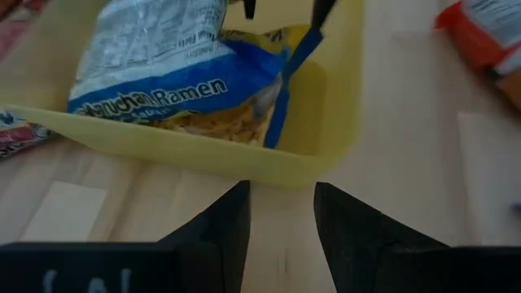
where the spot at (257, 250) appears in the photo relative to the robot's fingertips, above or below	Below
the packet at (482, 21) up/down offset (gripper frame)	78 millimeters up
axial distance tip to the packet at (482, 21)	115 millimeters
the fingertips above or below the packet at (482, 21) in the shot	Below
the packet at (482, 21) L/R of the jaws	Right
